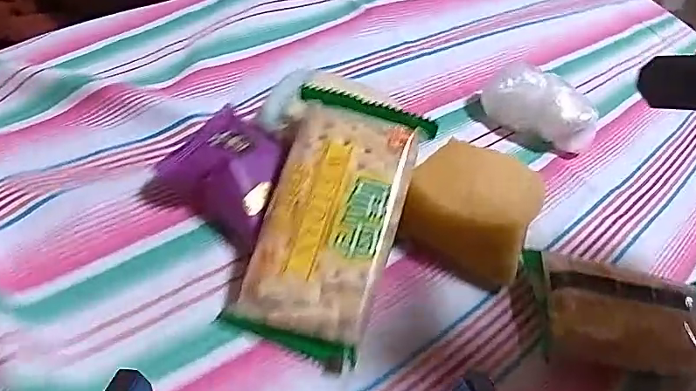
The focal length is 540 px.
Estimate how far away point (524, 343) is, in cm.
20.8
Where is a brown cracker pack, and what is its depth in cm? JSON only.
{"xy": [627, 321], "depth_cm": 19.7}
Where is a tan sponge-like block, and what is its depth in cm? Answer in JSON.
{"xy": [475, 202], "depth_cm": 21.5}
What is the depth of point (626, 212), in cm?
26.9
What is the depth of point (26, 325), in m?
0.18
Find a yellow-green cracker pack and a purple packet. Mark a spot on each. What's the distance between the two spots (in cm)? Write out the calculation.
Yellow-green cracker pack: at (326, 224), depth ≈ 20.1 cm
Purple packet: at (224, 165), depth ≈ 22.1 cm
Difference in the image plane ≈ 4.8 cm
Depth difference = 22.1 − 20.1 = 2.0 cm
Straight-line distance = √(difference in the image plane² + depth difference²) = √(4.8² + 2.0²) = 5.2 cm
